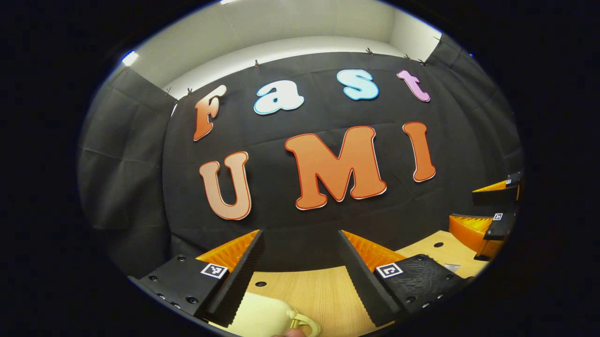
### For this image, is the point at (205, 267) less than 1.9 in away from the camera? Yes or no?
No.

